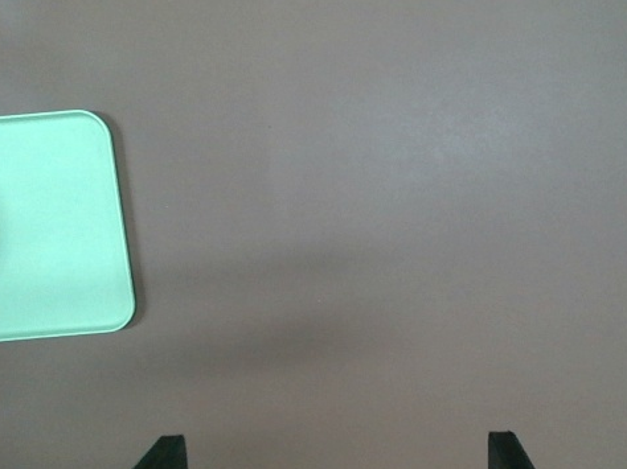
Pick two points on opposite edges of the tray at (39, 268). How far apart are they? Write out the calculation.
Physical size ≈ 26.6 cm
Opposite edges: (23, 116), (41, 335)
Size in the image = sqrt((41 - 23)^2 + (335 - 116)^2) = 220 px
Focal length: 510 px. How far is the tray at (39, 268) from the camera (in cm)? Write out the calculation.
Distance = focal length * physical size / size in the image = 510 * 26.6 / 220 = 61.7 cm
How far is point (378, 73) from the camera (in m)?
0.59
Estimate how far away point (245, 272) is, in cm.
62.2
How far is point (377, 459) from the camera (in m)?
0.66
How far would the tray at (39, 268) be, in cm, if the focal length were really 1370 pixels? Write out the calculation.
Distance = focal length * physical size / size in the image = 1370 * 26.6 / 220 = 165.6 cm
